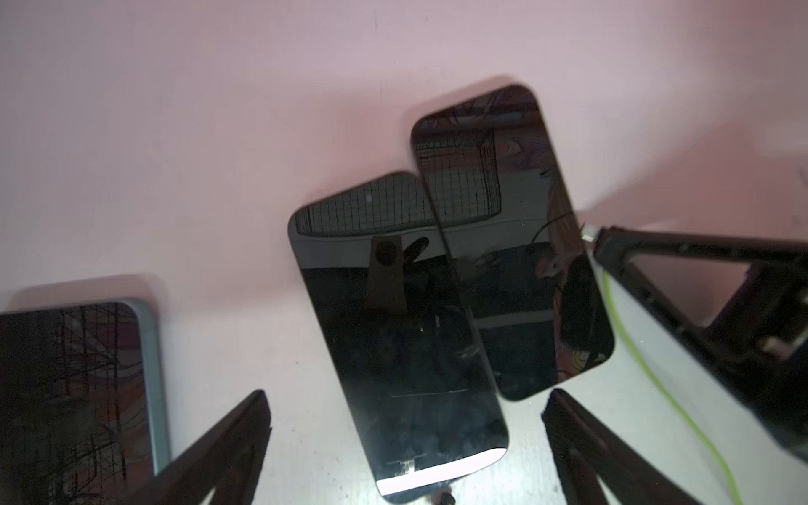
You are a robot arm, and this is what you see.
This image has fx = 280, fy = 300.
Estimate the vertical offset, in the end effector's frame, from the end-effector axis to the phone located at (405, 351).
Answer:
The gripper should go 0.020 m down.
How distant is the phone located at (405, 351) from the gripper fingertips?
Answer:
I estimate 0.048 m.
